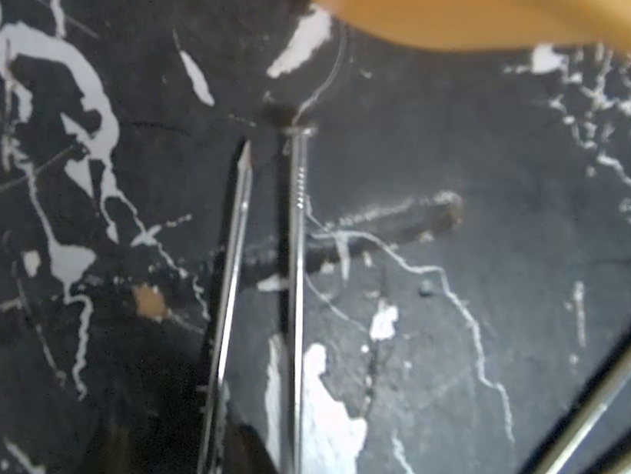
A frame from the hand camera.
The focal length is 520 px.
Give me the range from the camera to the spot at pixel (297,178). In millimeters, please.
about 95 mm
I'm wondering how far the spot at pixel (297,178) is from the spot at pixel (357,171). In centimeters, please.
about 1.2 cm
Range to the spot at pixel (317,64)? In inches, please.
about 3.7 in
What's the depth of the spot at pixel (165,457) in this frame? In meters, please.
about 0.099 m
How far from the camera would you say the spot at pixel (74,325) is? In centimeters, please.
about 8.9 cm
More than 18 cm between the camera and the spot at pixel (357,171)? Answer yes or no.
no
